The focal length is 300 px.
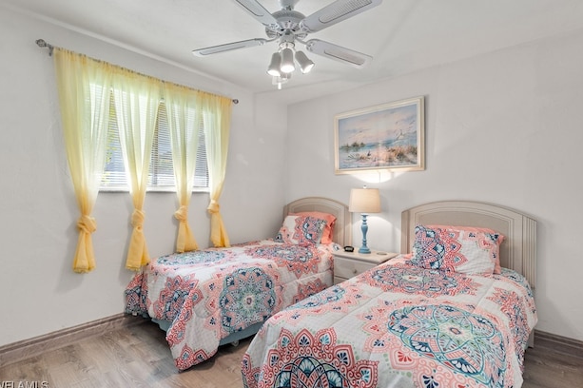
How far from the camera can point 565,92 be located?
7.83 feet

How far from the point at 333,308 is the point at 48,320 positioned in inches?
86.3

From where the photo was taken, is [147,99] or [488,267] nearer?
[488,267]

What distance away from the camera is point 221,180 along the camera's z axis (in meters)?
3.33

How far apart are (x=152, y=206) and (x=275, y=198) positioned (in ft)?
5.54

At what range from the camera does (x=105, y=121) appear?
8.17ft

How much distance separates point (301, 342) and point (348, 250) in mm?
1916

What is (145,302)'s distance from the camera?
103 inches

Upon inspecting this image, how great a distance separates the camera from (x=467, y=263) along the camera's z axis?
233 cm

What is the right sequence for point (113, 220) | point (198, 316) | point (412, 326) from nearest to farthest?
1. point (412, 326)
2. point (198, 316)
3. point (113, 220)

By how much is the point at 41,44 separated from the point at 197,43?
1121 mm

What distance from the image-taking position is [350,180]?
3593 mm

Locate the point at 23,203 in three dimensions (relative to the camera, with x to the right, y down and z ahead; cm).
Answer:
(-195, 7, 214)

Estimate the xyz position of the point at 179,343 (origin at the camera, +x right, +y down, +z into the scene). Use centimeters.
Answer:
(-76, 101, 201)

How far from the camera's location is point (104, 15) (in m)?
2.18

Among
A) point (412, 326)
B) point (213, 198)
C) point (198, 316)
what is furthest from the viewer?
point (213, 198)

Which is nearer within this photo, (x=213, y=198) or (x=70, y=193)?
(x=70, y=193)

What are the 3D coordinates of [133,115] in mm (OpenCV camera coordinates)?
(-1428, -708, 2685)

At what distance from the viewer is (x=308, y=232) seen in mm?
3482

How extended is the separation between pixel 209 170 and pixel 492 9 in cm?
277

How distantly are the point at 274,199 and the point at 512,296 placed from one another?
109 inches

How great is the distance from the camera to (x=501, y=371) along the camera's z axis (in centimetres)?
124

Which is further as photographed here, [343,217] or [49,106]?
[343,217]
